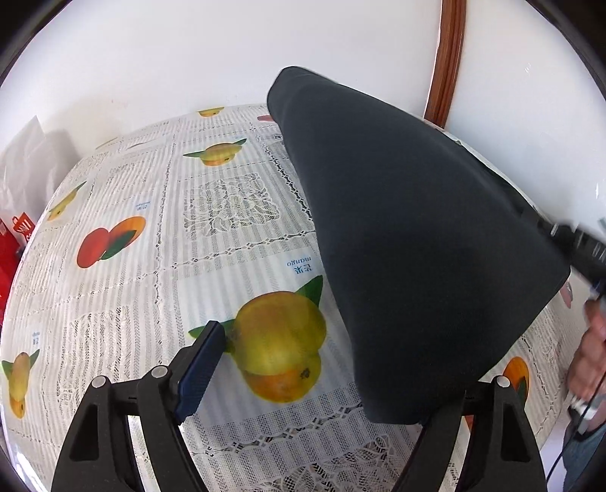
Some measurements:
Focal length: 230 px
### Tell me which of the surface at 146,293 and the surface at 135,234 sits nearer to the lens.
The surface at 146,293.

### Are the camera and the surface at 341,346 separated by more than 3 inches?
Yes.

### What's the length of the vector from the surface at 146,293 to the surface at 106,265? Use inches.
~2.3 inches.

